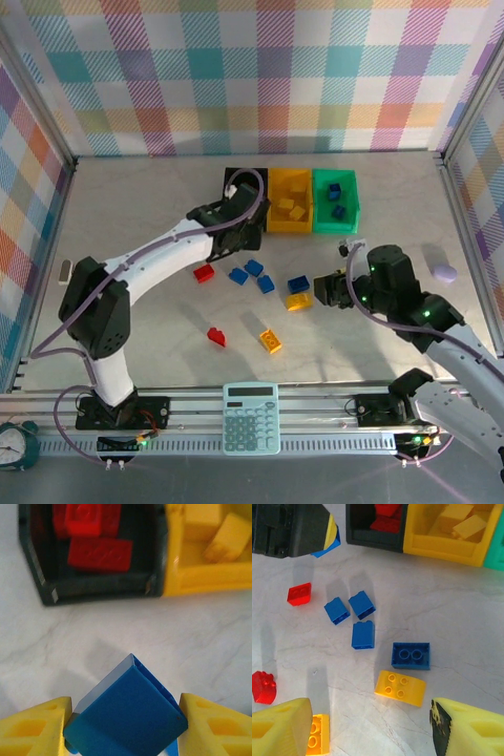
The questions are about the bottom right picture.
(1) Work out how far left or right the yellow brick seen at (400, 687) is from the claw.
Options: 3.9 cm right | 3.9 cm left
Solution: 3.9 cm right
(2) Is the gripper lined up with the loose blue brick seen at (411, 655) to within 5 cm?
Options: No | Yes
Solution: No
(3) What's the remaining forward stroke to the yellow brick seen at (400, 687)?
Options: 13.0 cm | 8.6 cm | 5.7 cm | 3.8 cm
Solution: 13.0 cm
